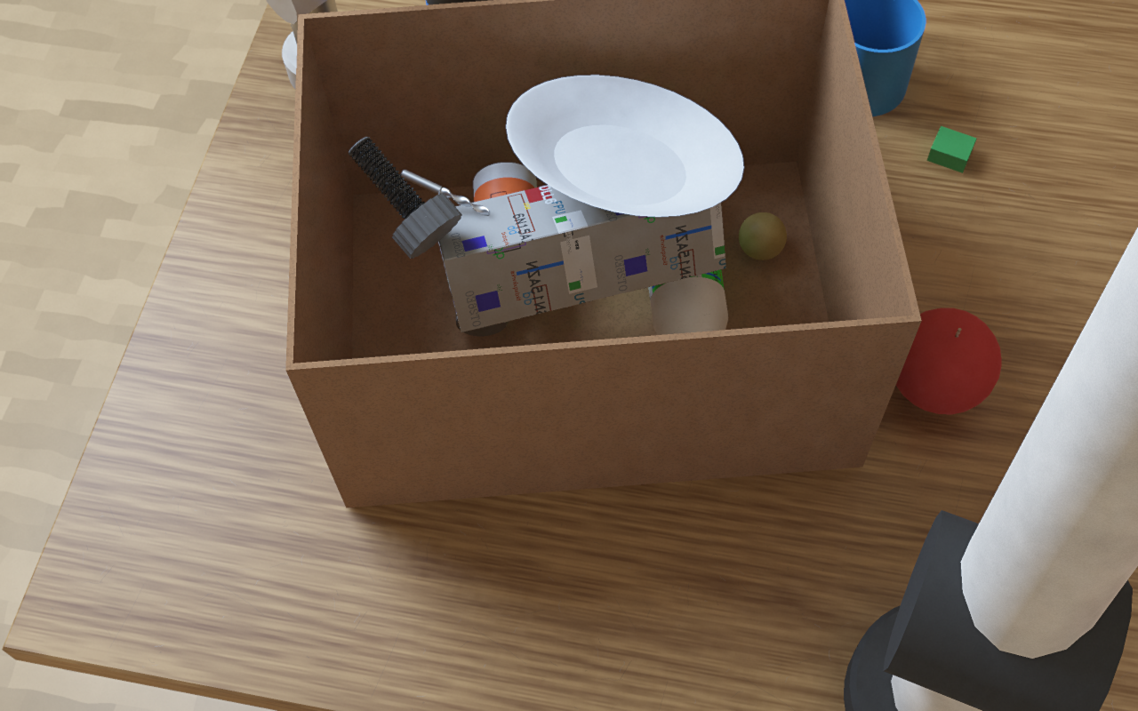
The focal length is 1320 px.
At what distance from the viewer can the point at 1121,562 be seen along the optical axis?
0.65 m

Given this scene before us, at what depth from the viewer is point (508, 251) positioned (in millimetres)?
941

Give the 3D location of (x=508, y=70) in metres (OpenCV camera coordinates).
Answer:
(-0.048, -0.223, 1.037)

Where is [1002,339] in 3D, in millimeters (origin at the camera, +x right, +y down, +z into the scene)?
(353, -13, 1077)

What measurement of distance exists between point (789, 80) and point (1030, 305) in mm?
272

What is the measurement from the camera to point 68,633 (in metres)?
0.97

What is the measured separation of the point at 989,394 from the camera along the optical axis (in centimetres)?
101.4

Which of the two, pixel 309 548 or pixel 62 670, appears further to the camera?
pixel 62 670

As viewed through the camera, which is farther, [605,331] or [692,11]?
[605,331]

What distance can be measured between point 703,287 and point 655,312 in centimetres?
4.3

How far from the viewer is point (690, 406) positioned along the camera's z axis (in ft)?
2.99

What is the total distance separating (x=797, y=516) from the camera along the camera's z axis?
39.58 inches

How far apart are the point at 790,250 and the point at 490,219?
0.950 ft

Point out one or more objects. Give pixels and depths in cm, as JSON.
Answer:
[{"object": "box", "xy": [567, 254], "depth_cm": 95.3}, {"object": "ball", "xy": [762, 235], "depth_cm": 108.5}]

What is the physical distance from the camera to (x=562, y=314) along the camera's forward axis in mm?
1096

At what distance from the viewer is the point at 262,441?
1048 mm

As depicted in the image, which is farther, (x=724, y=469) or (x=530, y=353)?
(x=724, y=469)

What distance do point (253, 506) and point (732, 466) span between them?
36.9 centimetres
